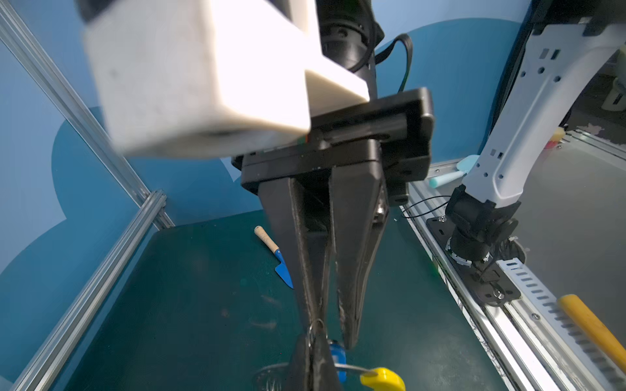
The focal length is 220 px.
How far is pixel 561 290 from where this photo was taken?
14.70 inches

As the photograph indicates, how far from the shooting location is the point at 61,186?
0.436 meters

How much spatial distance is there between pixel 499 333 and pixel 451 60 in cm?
52.6

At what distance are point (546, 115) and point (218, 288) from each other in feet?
1.904

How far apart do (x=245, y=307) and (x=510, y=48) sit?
0.785 metres

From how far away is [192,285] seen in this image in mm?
497

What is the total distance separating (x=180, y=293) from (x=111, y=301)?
0.145 metres

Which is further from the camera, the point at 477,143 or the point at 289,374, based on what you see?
the point at 477,143

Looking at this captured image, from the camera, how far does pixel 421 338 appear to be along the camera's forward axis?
35.3 centimetres

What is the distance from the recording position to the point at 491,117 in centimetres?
59.5

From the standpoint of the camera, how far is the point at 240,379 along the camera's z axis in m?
0.354

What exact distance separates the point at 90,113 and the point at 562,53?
0.778 metres

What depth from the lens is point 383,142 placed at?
0.346 ft

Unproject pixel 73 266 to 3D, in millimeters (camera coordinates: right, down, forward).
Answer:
(-465, 89, 435)

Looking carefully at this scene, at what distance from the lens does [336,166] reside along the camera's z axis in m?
0.102

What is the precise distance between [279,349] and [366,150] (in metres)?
0.372

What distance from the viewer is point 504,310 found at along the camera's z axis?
0.368 m

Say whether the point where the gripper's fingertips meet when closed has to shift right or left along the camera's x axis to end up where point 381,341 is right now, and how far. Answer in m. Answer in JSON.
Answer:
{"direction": "right", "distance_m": 0.121}

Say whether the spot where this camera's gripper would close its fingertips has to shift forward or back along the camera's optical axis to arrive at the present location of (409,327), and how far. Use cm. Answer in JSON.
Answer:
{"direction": "forward", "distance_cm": 27.3}

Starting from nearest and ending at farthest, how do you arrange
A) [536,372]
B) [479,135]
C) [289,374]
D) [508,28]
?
[289,374] → [536,372] → [508,28] → [479,135]

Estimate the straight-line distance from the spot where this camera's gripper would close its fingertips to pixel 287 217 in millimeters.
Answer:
55

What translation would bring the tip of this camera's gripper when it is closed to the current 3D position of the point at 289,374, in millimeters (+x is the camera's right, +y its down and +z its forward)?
(-5, -4, -23)

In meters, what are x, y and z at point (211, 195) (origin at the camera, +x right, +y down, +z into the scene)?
(-0.281, -0.060, 0.636)

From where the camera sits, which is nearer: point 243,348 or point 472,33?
point 243,348

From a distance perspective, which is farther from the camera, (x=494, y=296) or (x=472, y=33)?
(x=472, y=33)

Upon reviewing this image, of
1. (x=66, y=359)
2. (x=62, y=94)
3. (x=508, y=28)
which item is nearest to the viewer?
(x=66, y=359)

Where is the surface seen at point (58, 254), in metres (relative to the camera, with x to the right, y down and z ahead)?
(-0.470, 0.063, 0.414)
